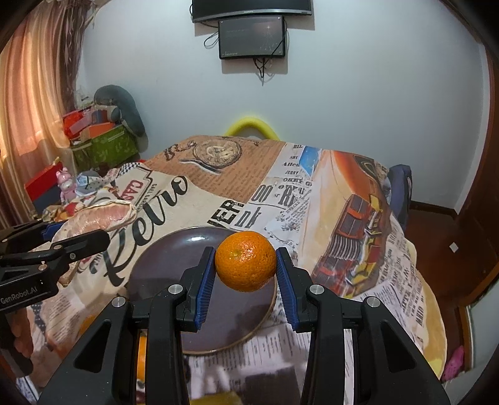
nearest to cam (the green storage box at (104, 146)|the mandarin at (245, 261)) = mandarin
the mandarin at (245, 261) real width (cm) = 3.6
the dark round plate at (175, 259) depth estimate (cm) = 26.2
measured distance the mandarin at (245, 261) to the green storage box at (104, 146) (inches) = 59.1
